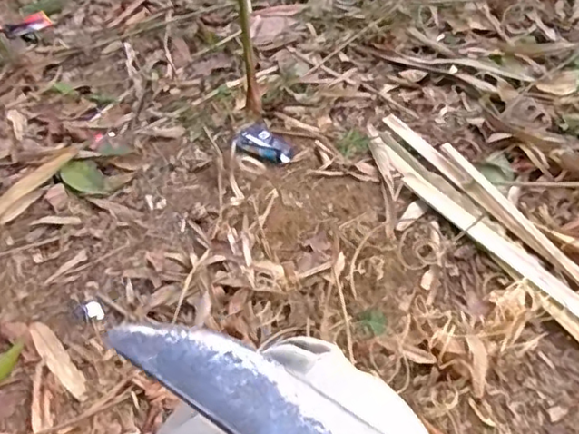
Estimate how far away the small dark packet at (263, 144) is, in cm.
98.8
